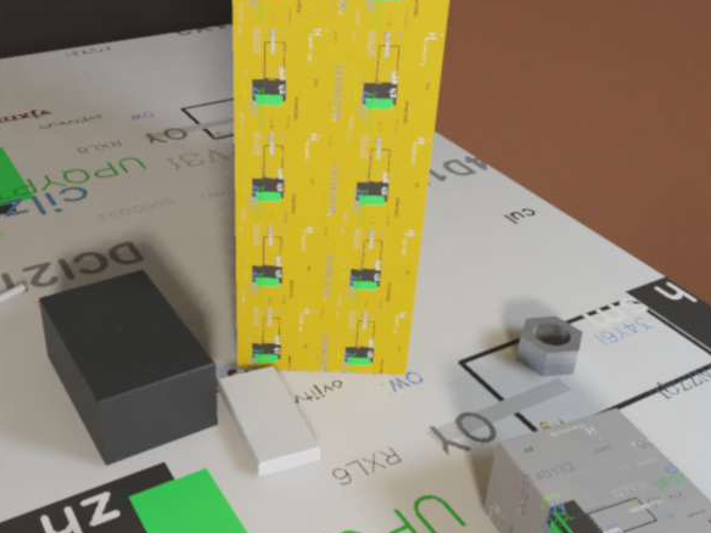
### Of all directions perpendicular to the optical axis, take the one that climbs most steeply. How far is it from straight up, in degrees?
33

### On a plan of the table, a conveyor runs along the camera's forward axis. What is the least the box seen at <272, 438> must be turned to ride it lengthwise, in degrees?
27

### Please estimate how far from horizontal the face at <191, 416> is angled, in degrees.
90

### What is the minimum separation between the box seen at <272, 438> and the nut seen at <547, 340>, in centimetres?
13.6

